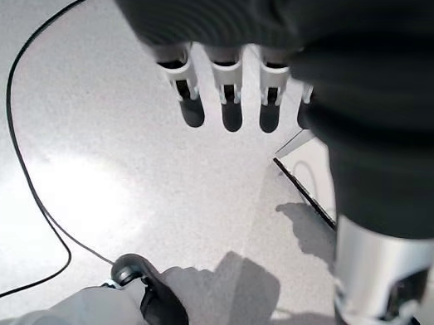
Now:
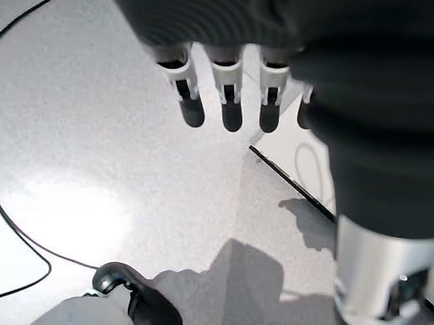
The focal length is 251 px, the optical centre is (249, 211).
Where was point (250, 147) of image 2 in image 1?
[274, 159]
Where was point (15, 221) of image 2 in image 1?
[44, 204]
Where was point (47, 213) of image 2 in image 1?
[76, 199]
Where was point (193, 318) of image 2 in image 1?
[199, 319]
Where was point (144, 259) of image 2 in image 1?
[161, 256]
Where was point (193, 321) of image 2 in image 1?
[199, 322]
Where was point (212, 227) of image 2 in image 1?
[228, 233]
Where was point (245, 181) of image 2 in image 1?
[265, 192]
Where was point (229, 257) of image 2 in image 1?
[240, 264]
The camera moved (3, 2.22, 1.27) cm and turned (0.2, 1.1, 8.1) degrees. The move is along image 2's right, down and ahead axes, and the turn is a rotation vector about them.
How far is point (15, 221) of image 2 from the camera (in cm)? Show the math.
Same point in image 1: (44, 204)
Lens distortion: too large to triangulate
Depth by eye: about 44.7 cm
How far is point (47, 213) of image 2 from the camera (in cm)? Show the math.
Same point in image 1: (76, 199)
Lens distortion: too large to triangulate
Depth by eye: about 46.0 cm
